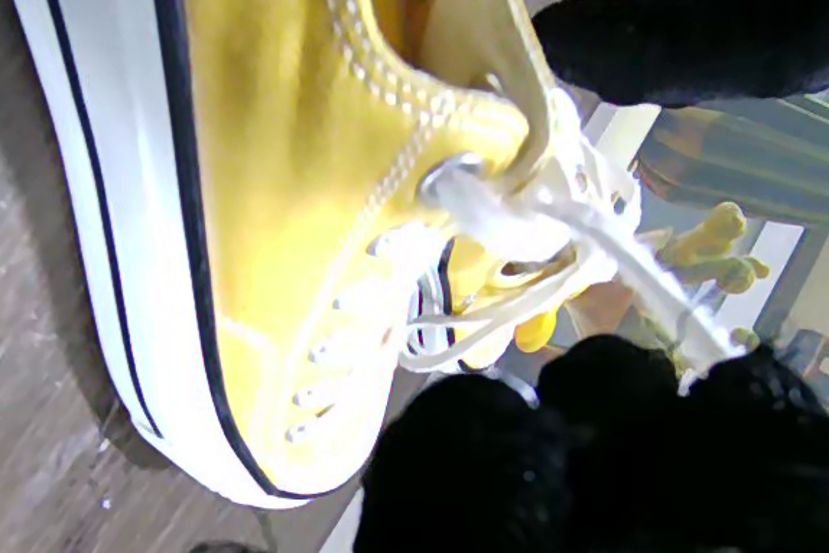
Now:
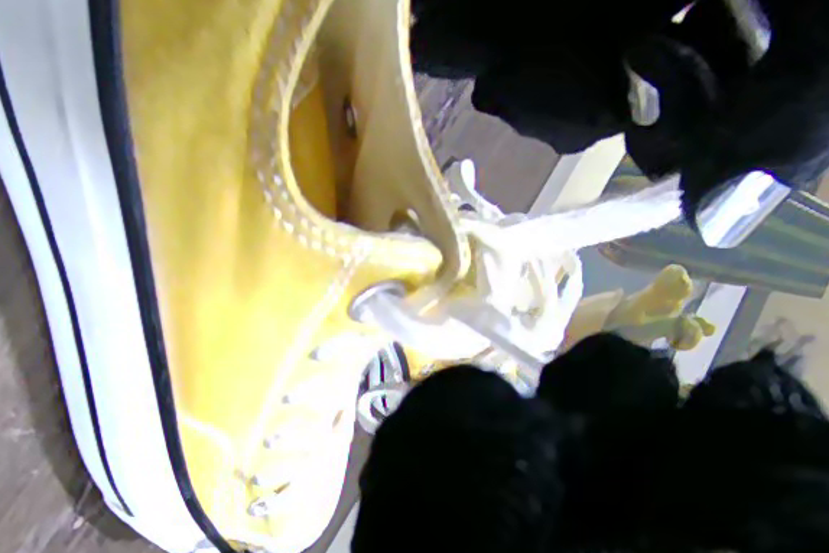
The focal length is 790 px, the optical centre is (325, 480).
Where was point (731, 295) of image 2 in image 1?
[788, 235]
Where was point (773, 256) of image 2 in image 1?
out of view
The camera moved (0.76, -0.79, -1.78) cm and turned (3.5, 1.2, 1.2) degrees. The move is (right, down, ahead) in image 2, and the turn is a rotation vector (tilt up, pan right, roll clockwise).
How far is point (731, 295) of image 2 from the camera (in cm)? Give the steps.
Match in image 1: (788, 235)
Lens distortion: small
Corrected for the turn = (788, 235) rotated by (-3.5, -1.2, -1.2) degrees = (754, 280)
Parallax in x = 754 - 731 = 23 px
Pixels from centre = 754 - 325 = 429 px
Depth = (focal length · move right - pixels from centre · move ahead) / parallax = (790 · 0.76 - 429 · (-1.78)) / 23 = (600.4 - (-763.62)) / 23 = 1364.02 / 23 = 59.3 cm
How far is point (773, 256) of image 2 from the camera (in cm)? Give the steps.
Match in image 1: out of view, so can't triangulate
Depth ≈ 58.1 cm
